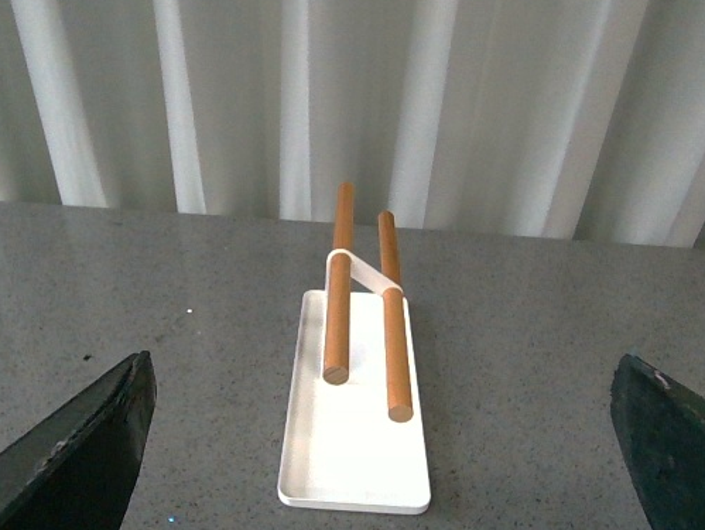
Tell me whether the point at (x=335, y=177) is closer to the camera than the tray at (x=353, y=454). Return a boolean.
false
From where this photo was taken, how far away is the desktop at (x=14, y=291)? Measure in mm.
Roughly 575 mm from the viewpoint.
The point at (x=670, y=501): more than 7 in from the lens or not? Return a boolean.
false
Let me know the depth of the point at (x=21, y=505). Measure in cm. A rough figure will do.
That's 6 cm.
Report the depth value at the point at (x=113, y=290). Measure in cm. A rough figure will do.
Depth: 59 cm.
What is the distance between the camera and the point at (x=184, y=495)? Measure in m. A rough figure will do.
0.39 m or so.
